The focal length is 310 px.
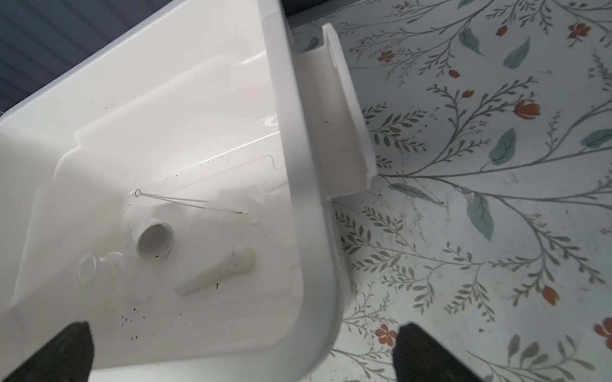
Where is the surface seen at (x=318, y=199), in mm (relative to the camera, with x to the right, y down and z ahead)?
(3, 3, 131)

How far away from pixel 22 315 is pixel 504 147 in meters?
0.438

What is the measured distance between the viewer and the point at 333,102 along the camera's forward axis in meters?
0.182

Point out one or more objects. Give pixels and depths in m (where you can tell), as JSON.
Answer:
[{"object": "white mortar", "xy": [154, 241], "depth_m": 0.335}, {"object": "clear glass dish", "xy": [92, 270]}, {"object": "thin wire brush", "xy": [190, 203]}, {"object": "pestle", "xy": [215, 270], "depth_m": 0.329}]

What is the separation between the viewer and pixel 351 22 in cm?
37.0

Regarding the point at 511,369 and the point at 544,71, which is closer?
the point at 511,369

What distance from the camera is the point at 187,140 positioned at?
341mm

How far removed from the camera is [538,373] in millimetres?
240

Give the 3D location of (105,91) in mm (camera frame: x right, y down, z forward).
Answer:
(-188, -88, 257)

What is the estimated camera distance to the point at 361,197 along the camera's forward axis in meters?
0.306

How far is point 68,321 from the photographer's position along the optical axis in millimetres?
285

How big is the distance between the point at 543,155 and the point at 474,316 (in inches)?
4.92

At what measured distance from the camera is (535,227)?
262 mm

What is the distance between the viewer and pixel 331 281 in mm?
121

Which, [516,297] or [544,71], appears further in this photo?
[544,71]

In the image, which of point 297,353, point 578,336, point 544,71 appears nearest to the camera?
point 297,353

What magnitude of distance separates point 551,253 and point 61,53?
669mm

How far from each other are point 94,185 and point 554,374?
0.441 meters
